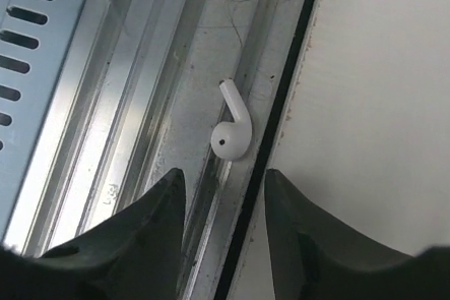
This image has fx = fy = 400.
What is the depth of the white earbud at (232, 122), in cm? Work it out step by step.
Real span ≈ 2.7 cm
Edges: (227, 158), (238, 92)
Apparent span = sqrt((238 - 227)^2 + (158 - 92)^2) = 67 px
Depth = focal length * real span / apparent span = 400 * 2.7 / 67 = 16.1 cm
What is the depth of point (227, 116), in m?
0.16
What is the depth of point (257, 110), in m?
0.16
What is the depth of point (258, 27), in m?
0.17
